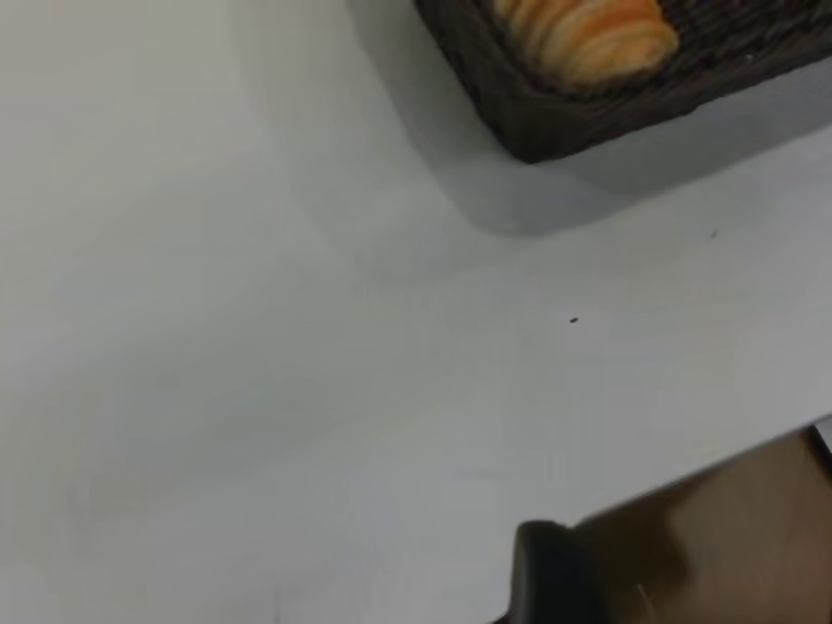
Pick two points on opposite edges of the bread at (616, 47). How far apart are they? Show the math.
Physical span ≈ 7.1 cm
Endpoints: (511, 47), (677, 47)
Span in the image = 677 - 511 = 166 px
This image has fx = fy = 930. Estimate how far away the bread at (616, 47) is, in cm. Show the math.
Depth = focal length · physical span / span in the image = 930 · 7.1 / 166 = 39.8 cm
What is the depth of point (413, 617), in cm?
40.2
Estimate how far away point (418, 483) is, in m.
0.422
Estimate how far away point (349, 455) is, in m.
0.427
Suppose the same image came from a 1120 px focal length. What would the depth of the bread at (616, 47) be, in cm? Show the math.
Depth = focal length · physical span / span in the image = 1120 · 7.1 / 166 = 47.9 cm
